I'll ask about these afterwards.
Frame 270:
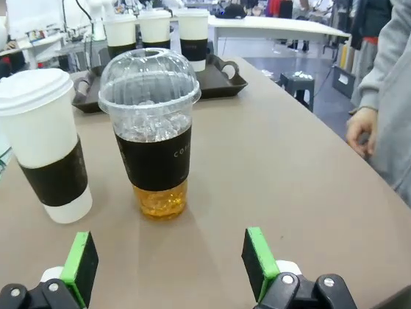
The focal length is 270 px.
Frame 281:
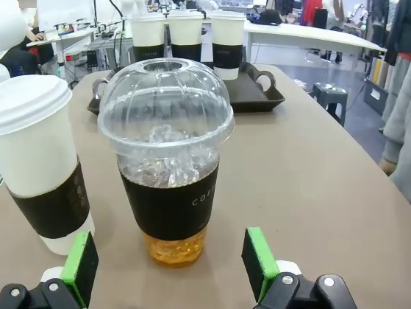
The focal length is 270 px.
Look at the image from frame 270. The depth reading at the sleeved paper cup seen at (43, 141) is 21.4 cm.
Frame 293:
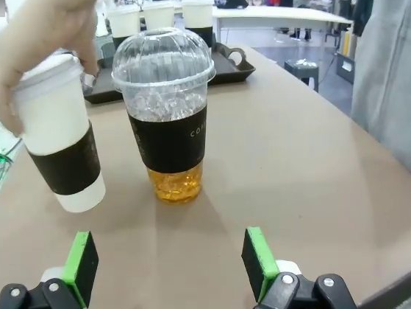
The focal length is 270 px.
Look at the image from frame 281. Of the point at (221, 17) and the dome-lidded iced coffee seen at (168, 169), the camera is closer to the dome-lidded iced coffee seen at (168, 169).
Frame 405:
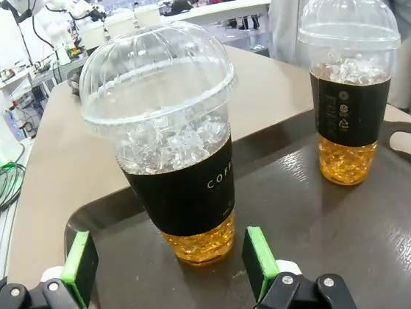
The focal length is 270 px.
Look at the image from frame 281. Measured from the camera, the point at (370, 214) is 28.4 cm away.
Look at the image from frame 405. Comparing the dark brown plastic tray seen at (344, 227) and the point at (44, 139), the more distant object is the point at (44, 139).
